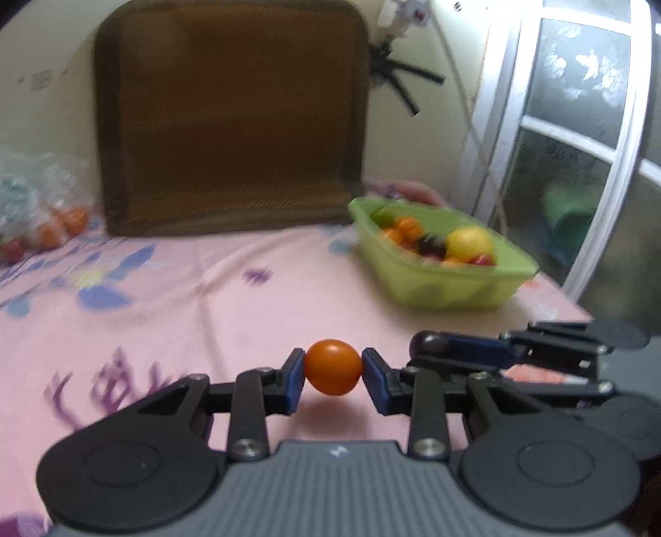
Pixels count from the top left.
From where the camera stands, is the green basket at x=434, y=289 or the plum at x=428, y=342 closer?
The plum.
From where the camera stands, is the small orange fruit at x=333, y=367 or the brown woven cushion at x=231, y=120 closer?
The small orange fruit.
From where the camera stands, is the spot at x=277, y=260 or the spot at x=496, y=363 closer?
The spot at x=496, y=363.
From where the camera stands, is the spot at x=237, y=270 or the spot at x=107, y=319 closer?
The spot at x=107, y=319.
From where the camera stands, is the spot at x=269, y=155 or the spot at x=452, y=153 closer?
The spot at x=269, y=155.
Judge whether the spot at x=460, y=91 lies more than 1000 mm away from the camera. (yes/no)
No.
The spot at x=452, y=153 is how far from the small orange fruit at x=333, y=367?
About 576 mm.
